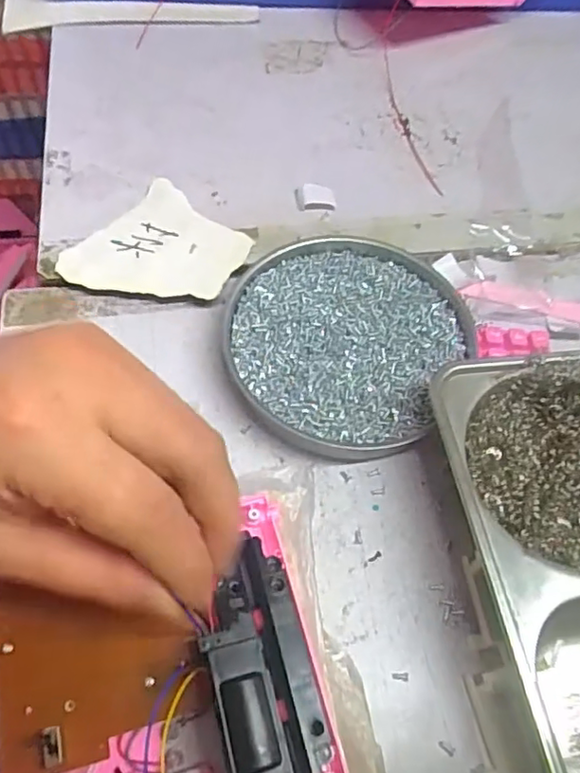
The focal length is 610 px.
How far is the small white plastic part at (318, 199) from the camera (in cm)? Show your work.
Edges: (295, 197), (335, 197)
Actual size ~ 2.6 cm
Apparent size = 335 - 295 = 40 px
Depth = focal length * actual size / apparent size = 610 * 2.6 / 40 = 39.6 cm
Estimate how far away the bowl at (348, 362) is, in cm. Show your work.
Edges: (220, 345), (477, 345)
Actual size ~ 14.5 cm
Apparent size = 477 - 220 = 257 px
Depth = focal length * actual size / apparent size = 610 * 14.5 / 257 = 34.4 cm
